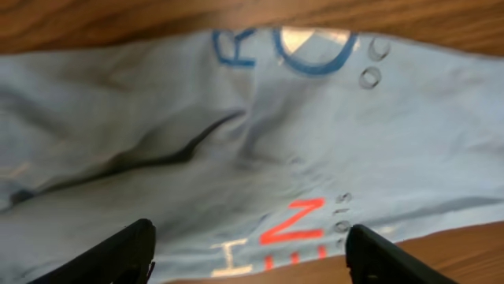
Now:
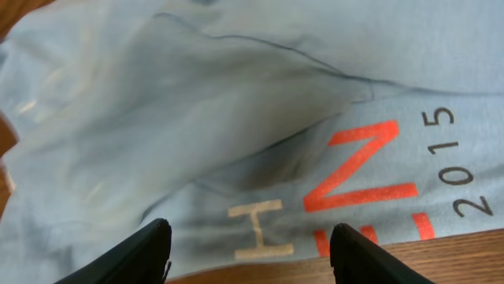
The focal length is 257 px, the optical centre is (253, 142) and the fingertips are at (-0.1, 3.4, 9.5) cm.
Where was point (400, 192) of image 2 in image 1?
[314, 234]
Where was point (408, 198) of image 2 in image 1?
[318, 237]
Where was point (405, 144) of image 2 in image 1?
[324, 209]
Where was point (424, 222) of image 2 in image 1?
[323, 249]
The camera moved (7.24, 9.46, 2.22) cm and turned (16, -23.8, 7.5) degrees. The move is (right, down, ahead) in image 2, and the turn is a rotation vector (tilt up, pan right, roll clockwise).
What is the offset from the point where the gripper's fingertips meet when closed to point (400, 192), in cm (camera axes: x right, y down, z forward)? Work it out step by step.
In image 1: (314, 234)
Lens distortion: small
Without the rotation = (314, 234) rotated by (-16, 23.8, -7.5) degrees = (500, 345)
Parallax in y = 345 - 192 = 153 px
Pixels from centre = 345 - 142 = 203 px
Depth = (focal length * move down - pixels from centre * move ahead) / parallax = (257 * 9.46 - 203 * 2.22) / 153 = (2431.22 - 450.66) / 153 = 1980.56 / 153 = 12.9 cm
Right of the camera = (x - centre x) * depth / focal length = (400 - 253) * 12.9 / 257 = 7.4 cm
Down from the camera = (y - centre y) * depth / focal length = (192 - 142) * 12.9 / 257 = 2.5 cm
Offset = (right, down, depth) - fingertips = (7.4, 2.5, 12.9) - (-0.1, 3.4, 9.5) = (7.5, -0.9, 3.4) cm
Would closing now pinch that exact spot? no
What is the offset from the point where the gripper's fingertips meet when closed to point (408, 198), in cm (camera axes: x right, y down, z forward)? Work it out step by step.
In image 1: (318, 237)
Lens distortion: small
Without the rotation = (318, 237) rotated by (-16, 23.8, -7.5) degrees = (509, 351)
Parallax in y = 351 - 198 = 153 px
Pixels from centre = 351 - 142 = 209 px
Depth = (focal length * move down - pixels from centre * move ahead) / parallax = (257 * 9.46 - 209 * 2.22) / 153 = (2431.22 - 463.98) / 153 = 1967.24 / 153 = 12.9 cm
Right of the camera = (x - centre x) * depth / focal length = (408 - 253) * 12.9 / 257 = 7.8 cm
Down from the camera = (y - centre y) * depth / focal length = (198 - 142) * 12.9 / 257 = 2.8 cm
Offset = (right, down, depth) - fingertips = (7.8, 2.8, 12.9) - (-0.1, 3.4, 9.5) = (7.9, -0.6, 3.4) cm
Would closing now pinch that exact spot? no
